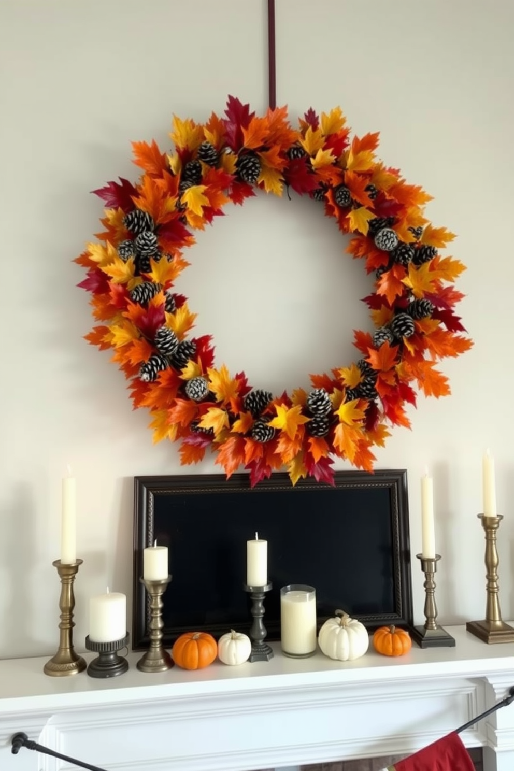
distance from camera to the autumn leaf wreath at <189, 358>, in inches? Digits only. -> 52.5
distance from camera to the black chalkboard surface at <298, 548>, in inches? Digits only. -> 54.9
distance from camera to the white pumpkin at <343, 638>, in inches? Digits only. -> 50.1
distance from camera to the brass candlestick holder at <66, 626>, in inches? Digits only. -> 49.6
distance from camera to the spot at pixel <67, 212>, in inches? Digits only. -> 54.9
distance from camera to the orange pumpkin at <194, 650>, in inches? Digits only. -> 49.1
